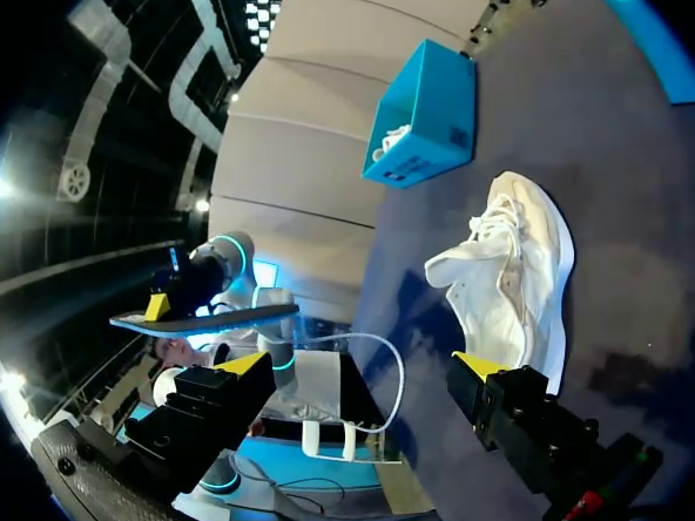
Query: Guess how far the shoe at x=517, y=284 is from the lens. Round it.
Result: 0.2 m
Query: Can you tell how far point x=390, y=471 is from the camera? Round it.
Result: 1.6 m
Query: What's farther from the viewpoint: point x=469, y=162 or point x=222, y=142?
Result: point x=222, y=142
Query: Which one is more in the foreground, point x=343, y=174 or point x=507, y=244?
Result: point x=507, y=244
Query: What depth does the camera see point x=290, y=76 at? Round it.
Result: 1.7 m
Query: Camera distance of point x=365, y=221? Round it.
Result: 2.0 m
